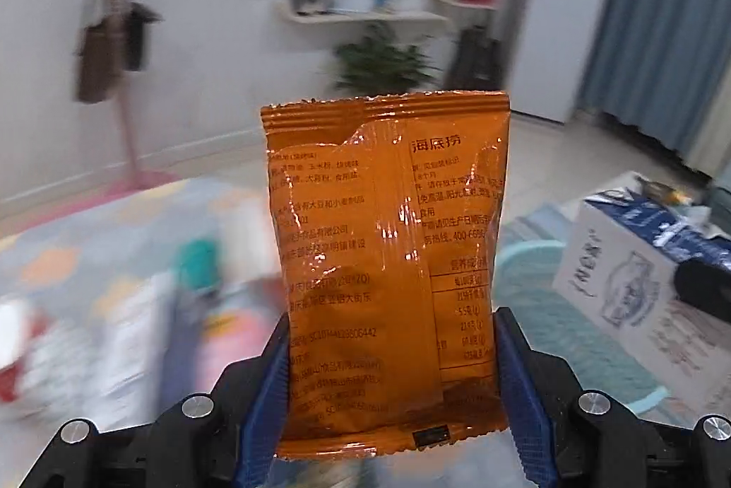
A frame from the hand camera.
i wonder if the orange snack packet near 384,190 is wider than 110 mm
No

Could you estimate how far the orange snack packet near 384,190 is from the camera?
Around 106 mm

